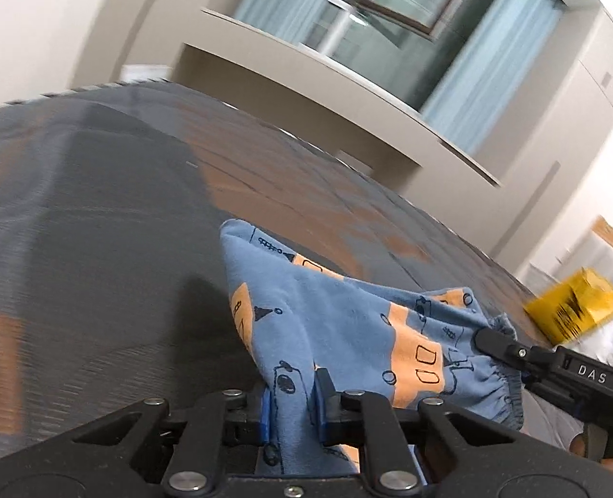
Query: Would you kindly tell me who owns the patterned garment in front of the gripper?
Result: Sorry, the photo can't show that.
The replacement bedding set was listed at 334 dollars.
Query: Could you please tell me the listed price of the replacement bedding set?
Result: 334 dollars.
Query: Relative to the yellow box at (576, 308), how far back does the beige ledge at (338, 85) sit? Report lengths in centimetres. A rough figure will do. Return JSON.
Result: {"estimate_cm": 82}
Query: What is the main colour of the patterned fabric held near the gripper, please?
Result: Blue.
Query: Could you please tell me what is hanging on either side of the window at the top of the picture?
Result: Curtains.
